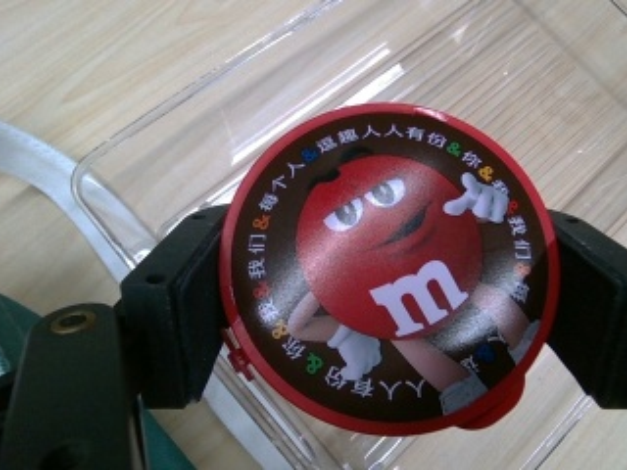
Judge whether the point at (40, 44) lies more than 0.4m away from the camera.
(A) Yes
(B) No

(B) No

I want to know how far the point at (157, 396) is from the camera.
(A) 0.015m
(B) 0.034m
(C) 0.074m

(C) 0.074m

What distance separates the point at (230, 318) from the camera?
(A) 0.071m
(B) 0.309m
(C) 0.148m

(A) 0.071m

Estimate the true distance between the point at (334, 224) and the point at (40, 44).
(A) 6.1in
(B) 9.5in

(B) 9.5in

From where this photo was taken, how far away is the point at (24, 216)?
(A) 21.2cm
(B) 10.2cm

(A) 21.2cm

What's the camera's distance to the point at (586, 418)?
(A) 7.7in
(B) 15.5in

(A) 7.7in

